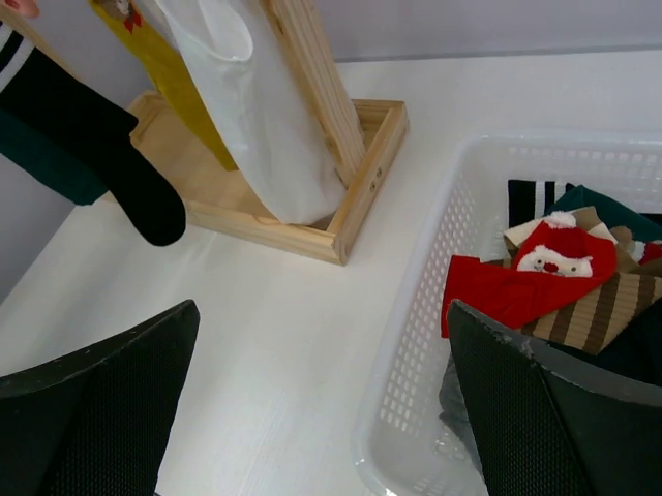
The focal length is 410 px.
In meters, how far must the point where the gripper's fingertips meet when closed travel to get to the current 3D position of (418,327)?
0.229

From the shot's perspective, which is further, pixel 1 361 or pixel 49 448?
pixel 1 361

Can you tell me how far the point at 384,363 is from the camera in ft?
1.055

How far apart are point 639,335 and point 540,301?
0.075 m

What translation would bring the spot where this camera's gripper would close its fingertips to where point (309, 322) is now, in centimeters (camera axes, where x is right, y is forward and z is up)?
(-2.1, 33.2, -6.5)

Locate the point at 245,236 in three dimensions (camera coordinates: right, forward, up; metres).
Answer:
(-0.120, 0.573, 0.022)

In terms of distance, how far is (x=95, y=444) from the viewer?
0.278ft

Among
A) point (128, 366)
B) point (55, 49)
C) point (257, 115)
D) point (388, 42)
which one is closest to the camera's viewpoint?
point (128, 366)

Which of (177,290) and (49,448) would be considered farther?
(177,290)

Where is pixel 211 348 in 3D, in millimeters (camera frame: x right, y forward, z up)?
(-150, 508, -122)

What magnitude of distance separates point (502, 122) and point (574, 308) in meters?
0.297

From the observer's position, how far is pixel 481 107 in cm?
56.5

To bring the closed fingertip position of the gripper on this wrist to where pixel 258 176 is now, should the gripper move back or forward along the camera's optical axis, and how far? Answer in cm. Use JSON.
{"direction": "forward", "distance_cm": 22.7}

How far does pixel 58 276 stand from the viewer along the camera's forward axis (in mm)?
683

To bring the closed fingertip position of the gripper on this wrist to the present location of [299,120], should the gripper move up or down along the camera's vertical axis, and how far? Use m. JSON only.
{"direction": "up", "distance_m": 0.147}

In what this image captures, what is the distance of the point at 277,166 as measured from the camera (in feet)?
1.257

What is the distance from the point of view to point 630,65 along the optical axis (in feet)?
1.698

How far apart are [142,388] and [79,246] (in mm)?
721

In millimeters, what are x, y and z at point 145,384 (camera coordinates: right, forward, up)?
(-49, 107, -35)

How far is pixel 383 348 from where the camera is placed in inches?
12.95

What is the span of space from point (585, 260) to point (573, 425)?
0.326m

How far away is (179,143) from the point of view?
76.0 cm

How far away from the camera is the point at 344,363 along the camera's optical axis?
1.451ft

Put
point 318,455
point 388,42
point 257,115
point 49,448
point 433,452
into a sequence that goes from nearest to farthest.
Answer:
1. point 49,448
2. point 257,115
3. point 433,452
4. point 318,455
5. point 388,42

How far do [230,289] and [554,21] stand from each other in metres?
0.586

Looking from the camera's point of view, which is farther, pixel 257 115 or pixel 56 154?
pixel 56 154

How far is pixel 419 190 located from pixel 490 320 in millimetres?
423
